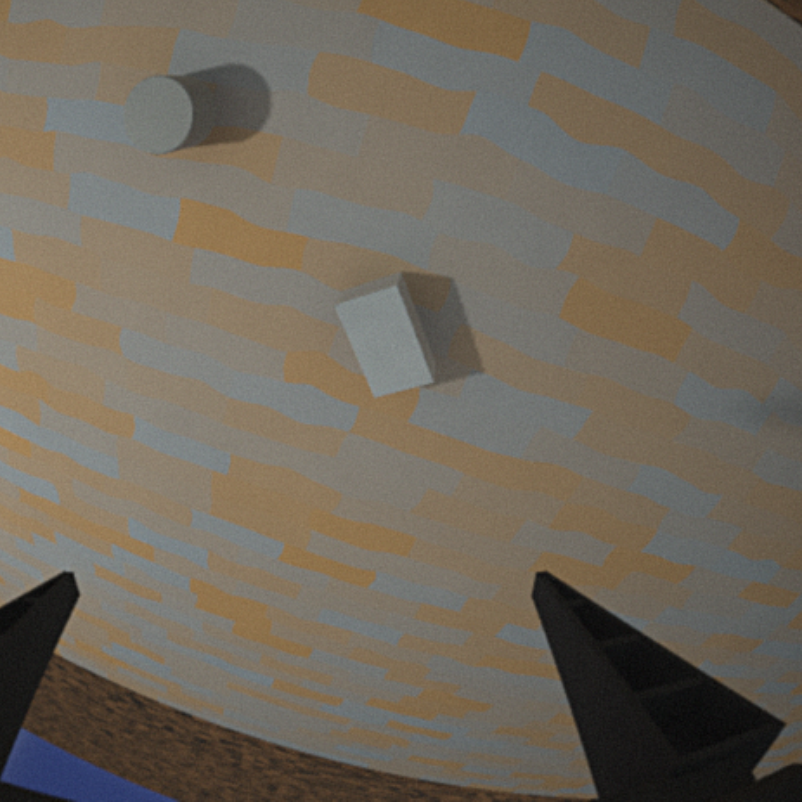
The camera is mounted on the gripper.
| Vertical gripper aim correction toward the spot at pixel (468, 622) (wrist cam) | down |
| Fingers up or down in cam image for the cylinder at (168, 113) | up |
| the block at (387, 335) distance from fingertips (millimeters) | 122 |
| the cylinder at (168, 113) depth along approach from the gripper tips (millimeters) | 105 |
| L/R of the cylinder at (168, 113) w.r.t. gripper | left |
